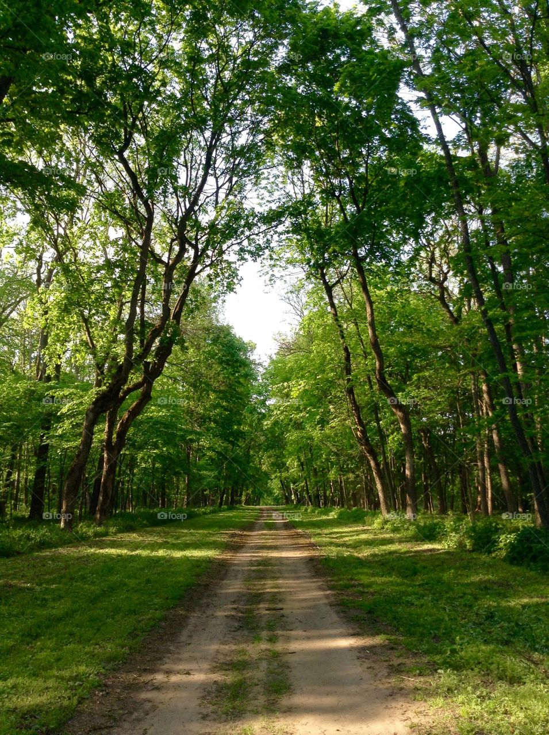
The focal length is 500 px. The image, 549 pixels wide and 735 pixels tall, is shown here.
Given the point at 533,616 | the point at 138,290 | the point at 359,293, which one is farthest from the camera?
the point at 359,293

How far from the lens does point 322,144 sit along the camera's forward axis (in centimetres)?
1909

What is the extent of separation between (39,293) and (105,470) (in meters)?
7.62

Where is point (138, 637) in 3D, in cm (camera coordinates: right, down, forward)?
(-191, 380, 707)

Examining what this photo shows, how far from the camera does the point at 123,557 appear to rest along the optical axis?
13.5m

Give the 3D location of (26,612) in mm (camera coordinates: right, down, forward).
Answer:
(-3945, 3895, 7992)

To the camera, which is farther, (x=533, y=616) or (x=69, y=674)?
(x=533, y=616)

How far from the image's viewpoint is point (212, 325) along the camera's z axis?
34.3 metres

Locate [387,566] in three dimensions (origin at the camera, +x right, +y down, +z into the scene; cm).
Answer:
(278, 489, 1235)

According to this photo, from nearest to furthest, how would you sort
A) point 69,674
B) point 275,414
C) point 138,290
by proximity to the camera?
1. point 69,674
2. point 138,290
3. point 275,414

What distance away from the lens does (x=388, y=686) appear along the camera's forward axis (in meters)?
5.27

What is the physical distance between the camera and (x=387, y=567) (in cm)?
1222

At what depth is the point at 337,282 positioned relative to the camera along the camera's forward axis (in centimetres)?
2258

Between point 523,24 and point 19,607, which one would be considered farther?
point 523,24

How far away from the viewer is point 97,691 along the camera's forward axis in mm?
5301

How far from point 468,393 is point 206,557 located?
1509cm

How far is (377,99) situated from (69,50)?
912 centimetres

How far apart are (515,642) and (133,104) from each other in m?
17.5

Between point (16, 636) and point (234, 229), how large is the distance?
602 inches

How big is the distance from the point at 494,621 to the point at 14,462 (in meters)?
27.7

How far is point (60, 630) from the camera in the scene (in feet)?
23.5

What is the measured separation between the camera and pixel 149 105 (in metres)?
16.9

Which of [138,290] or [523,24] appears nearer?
[523,24]
